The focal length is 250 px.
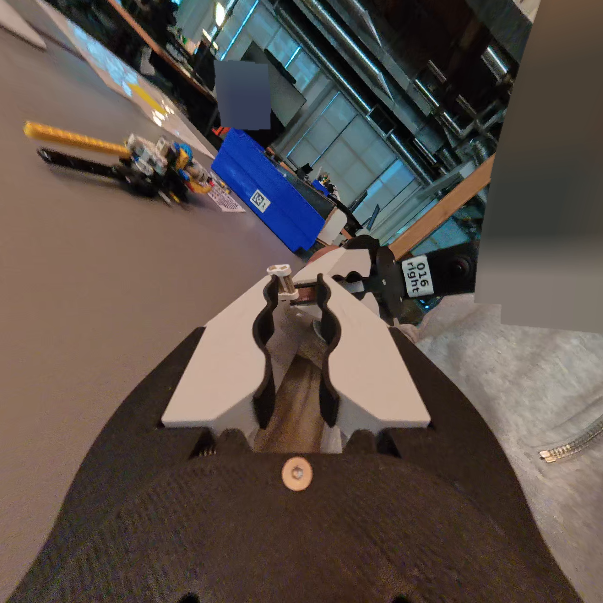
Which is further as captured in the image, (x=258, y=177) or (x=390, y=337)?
(x=258, y=177)

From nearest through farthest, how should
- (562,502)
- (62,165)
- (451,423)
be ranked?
(451,423)
(562,502)
(62,165)

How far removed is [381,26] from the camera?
3.85 m

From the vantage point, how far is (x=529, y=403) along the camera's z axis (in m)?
0.17

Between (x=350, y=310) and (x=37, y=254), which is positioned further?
(x=37, y=254)

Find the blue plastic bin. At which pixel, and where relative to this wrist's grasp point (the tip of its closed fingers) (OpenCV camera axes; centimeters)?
(270, 189), offset (-6.7, -22.9, 39.8)

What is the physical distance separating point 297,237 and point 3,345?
0.51 meters

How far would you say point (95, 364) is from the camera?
130 millimetres

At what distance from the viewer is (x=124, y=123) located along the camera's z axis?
37.4cm

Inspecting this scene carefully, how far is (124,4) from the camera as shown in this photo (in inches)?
70.26

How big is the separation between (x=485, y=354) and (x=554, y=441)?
0.243ft

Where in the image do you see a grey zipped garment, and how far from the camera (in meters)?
[522,391], 0.176 meters

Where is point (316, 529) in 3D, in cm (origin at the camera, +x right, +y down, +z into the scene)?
(0.3, 3.9, 4.3)

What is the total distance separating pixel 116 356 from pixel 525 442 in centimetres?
24.9

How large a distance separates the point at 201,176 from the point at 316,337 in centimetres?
27.5

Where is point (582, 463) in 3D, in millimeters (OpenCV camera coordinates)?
(149, 86, 134)

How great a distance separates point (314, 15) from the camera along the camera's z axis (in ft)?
15.27

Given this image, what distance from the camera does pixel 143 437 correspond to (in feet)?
0.20

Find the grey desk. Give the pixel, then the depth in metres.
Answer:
(98, 293), 0.158 metres

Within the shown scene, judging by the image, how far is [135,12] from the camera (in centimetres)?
177.7
